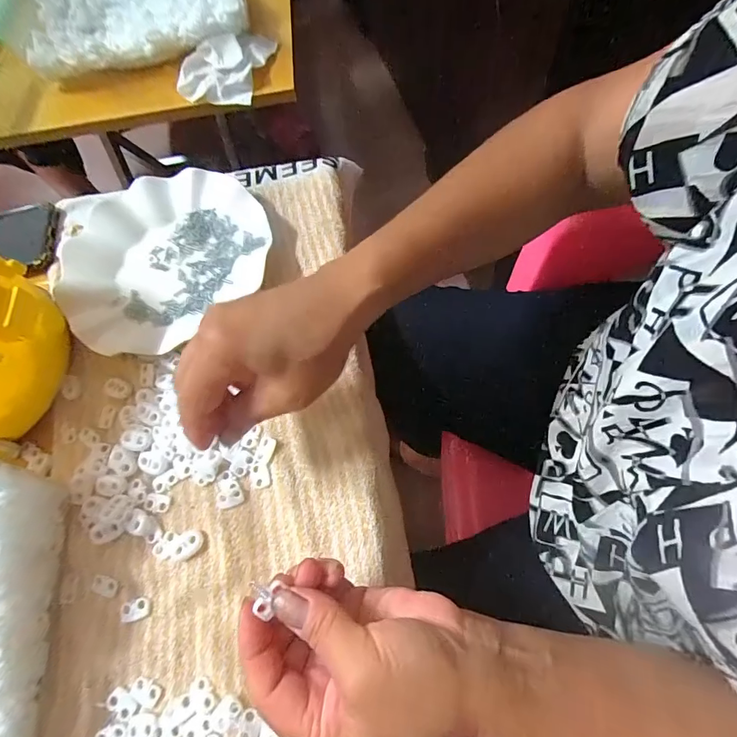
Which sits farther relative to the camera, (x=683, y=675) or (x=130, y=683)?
(x=130, y=683)

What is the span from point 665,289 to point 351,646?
22.5cm

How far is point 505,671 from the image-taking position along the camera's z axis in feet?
0.65

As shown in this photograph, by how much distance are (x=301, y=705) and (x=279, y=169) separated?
0.43 m

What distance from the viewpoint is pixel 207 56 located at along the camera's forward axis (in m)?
0.49

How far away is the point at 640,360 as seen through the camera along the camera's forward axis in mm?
213

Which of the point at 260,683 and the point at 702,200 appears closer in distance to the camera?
the point at 260,683

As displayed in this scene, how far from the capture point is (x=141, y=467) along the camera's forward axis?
31.4 cm

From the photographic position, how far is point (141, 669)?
0.27 meters

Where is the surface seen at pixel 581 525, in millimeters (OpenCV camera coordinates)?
(138, 102, 277)

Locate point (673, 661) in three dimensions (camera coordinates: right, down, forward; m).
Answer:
(0.175, 0.168, 0.244)

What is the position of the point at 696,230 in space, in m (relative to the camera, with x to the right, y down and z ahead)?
(0.154, -0.065, 0.199)

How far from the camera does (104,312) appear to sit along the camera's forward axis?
0.36 metres

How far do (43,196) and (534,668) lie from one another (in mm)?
1309

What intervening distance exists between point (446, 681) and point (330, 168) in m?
0.41

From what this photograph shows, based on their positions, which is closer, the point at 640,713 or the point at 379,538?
the point at 640,713

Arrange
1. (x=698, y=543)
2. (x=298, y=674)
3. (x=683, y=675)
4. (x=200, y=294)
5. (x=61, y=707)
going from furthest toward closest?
(x=200, y=294) → (x=61, y=707) → (x=683, y=675) → (x=298, y=674) → (x=698, y=543)

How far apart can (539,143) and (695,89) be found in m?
0.08

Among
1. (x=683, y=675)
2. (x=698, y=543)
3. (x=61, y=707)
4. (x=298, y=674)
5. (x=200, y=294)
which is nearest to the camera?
(x=698, y=543)

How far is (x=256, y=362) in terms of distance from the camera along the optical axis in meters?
0.21

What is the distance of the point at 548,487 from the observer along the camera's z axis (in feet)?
1.10

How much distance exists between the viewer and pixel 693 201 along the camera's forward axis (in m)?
0.23

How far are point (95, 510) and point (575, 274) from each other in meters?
0.47
